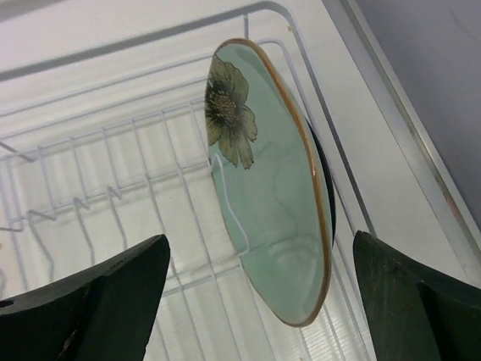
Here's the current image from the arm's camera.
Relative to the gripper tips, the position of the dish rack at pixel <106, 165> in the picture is higher.
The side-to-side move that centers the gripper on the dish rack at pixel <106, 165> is 0.167 metres left.
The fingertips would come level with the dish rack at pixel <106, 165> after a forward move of 0.168 metres.
